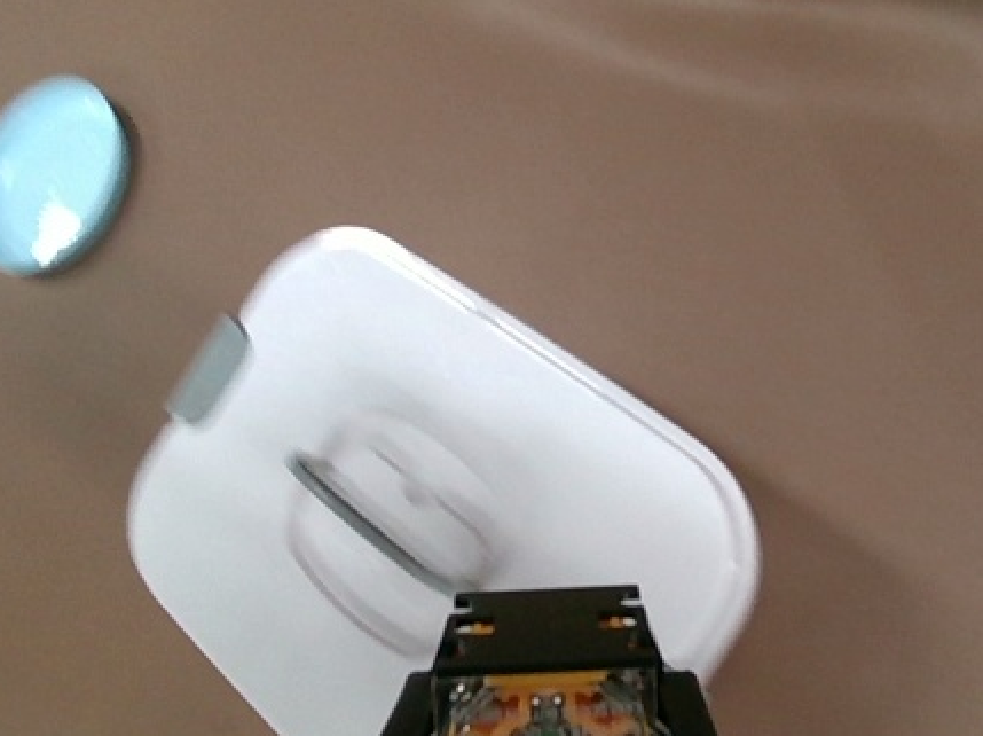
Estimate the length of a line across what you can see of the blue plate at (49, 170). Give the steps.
Real size ≈ 18.7 cm
Opposite edges: (2, 270), (94, 87)
Size in pixels = sqrt((94 - 2)^2 + (270 - 87)^2) = 205 px
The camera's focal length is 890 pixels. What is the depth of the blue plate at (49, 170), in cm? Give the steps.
Distance from the camera = focal length * real size / size in pixels = 890 * 18.7 / 205 = 81.2 cm
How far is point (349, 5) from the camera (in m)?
0.736
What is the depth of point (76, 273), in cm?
78.5
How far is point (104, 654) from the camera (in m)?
0.684
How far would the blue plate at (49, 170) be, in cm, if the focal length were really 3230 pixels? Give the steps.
Distance from the camera = focal length * real size / size in pixels = 3230 * 18.7 / 205 = 294.6 cm
